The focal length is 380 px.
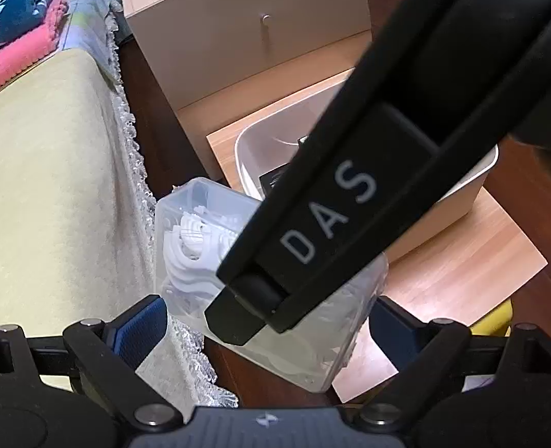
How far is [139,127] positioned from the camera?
1.145 meters

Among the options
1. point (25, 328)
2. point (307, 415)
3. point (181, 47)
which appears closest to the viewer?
point (307, 415)

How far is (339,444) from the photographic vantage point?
5.4 cm

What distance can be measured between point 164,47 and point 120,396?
0.573 m

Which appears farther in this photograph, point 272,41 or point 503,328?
point 272,41

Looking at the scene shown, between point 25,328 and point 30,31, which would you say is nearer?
point 25,328

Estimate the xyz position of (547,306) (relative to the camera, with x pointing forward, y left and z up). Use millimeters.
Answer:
(537, -473, -147)

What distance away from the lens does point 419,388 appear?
0.225 ft

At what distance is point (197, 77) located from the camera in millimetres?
589

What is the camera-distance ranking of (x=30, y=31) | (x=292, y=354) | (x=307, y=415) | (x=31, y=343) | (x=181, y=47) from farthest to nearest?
(x=30, y=31) > (x=181, y=47) > (x=292, y=354) > (x=31, y=343) > (x=307, y=415)

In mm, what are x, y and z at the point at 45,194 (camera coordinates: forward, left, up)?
(384, 263, 32)

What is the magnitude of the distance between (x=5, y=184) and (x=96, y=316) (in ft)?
0.801

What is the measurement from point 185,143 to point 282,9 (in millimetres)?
556

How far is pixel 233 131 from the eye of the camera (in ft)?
2.177

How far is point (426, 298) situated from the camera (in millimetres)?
429

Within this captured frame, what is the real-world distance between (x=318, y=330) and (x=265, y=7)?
0.561 meters

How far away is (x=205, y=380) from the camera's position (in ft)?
1.454

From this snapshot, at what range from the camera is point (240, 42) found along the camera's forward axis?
569mm

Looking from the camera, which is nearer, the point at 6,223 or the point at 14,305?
the point at 14,305

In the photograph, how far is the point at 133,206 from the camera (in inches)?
25.31

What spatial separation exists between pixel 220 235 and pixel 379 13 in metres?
1.430

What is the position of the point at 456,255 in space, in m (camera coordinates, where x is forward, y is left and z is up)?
(0.446, -0.228, -0.041)

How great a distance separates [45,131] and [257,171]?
0.314 metres
